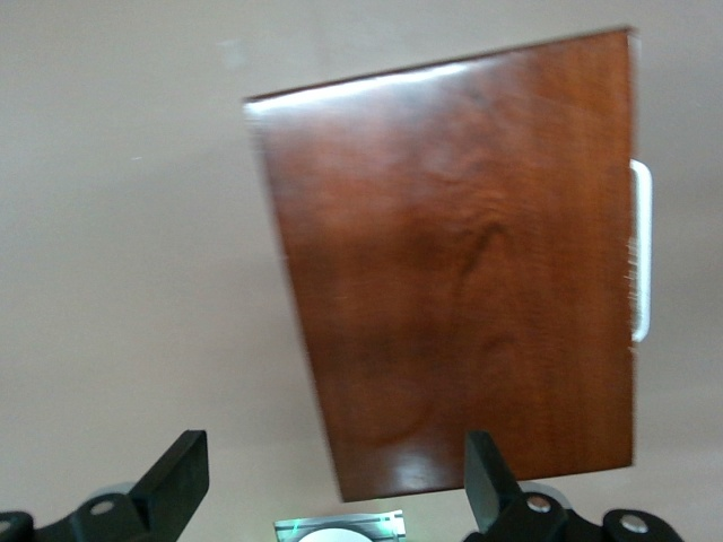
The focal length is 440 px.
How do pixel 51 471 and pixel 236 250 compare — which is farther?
pixel 51 471

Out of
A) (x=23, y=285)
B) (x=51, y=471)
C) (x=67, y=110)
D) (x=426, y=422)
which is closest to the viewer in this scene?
(x=426, y=422)

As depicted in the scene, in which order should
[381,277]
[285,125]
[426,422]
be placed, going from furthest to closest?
[426,422] → [381,277] → [285,125]

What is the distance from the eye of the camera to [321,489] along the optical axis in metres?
0.638

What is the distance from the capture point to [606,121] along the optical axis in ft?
0.955

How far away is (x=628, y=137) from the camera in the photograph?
29.4 centimetres

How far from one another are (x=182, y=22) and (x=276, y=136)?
279mm

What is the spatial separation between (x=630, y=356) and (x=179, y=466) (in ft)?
1.111

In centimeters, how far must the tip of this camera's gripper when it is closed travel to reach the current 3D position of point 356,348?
18.1

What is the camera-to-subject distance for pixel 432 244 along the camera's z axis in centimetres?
31.9

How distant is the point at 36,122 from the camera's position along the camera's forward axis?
501 millimetres

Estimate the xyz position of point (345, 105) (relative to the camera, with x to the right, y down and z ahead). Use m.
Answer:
(-0.013, -0.114, 0.293)

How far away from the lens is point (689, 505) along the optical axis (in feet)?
2.074

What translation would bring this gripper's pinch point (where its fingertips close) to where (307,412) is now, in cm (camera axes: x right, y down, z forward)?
(-6.8, 12.6, 43.8)

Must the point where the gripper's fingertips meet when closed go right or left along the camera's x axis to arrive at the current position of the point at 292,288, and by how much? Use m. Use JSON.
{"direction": "left", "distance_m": 0.045}

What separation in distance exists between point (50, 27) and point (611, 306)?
0.620m

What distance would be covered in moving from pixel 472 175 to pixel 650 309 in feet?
1.286

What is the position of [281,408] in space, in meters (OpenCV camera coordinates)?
(-0.114, 0.182, 0.601)

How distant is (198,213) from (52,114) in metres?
0.194

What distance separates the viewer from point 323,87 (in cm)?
29.0

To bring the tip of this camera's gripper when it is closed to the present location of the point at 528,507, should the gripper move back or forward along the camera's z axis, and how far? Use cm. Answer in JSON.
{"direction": "back", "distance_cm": 6.2}

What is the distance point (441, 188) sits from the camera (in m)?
0.307

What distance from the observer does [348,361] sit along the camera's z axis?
349mm

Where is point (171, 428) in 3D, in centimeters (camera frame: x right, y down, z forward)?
(-27.4, 21.6, 61.4)

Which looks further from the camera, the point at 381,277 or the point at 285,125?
the point at 381,277

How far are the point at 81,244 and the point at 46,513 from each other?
1.446 ft
